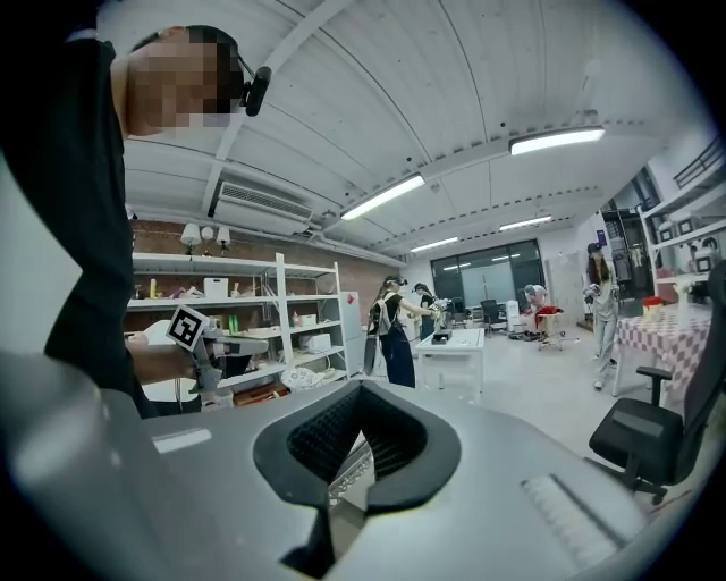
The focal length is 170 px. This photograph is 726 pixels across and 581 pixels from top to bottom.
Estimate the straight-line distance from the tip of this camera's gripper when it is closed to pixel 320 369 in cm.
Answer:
291.3

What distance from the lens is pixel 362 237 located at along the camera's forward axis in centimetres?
394.3

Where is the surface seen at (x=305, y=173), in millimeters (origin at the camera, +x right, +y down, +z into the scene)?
(-694, -1439, 1745)

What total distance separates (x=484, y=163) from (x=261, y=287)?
3.55m

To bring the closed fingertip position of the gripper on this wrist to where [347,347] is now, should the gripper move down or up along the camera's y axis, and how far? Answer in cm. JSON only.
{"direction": "down", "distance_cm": 84.7}

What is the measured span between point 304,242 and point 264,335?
70.36 inches

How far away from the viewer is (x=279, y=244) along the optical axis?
8.735 feet

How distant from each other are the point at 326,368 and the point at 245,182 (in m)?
2.94

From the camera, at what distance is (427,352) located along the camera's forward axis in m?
1.43

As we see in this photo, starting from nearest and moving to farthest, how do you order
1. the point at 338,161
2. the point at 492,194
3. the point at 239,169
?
the point at 239,169, the point at 338,161, the point at 492,194

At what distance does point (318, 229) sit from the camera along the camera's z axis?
2834 millimetres

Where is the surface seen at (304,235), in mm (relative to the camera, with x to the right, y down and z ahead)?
(-1072, -1049, 2925)

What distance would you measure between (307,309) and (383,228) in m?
2.31

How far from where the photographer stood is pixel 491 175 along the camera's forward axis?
1.85 meters

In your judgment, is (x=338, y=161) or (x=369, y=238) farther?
(x=369, y=238)

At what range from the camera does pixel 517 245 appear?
3.56m

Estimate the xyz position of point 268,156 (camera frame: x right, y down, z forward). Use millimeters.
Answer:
(-997, -1436, 1367)

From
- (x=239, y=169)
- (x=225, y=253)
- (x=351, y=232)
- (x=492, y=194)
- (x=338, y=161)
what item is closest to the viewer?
(x=239, y=169)

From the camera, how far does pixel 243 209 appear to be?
5.627ft

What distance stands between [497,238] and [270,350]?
574.7cm

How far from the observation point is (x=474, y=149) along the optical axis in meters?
1.40

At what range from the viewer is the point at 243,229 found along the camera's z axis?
6.822 ft

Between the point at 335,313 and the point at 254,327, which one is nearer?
the point at 254,327

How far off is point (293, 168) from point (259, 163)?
38.6 centimetres

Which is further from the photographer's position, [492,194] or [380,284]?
[380,284]

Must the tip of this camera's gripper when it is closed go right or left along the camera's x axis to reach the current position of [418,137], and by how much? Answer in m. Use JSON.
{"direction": "right", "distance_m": 0.575}

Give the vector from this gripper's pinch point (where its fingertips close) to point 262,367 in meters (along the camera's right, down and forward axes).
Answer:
(-1.185, 0.817, 1.652)
